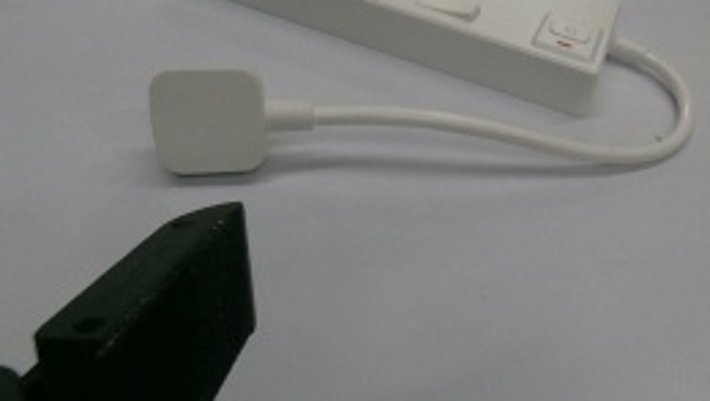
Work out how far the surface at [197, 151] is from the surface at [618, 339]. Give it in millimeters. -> 154 mm.
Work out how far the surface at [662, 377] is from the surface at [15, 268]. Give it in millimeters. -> 196 mm.
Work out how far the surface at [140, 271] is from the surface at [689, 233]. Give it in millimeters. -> 205 mm.
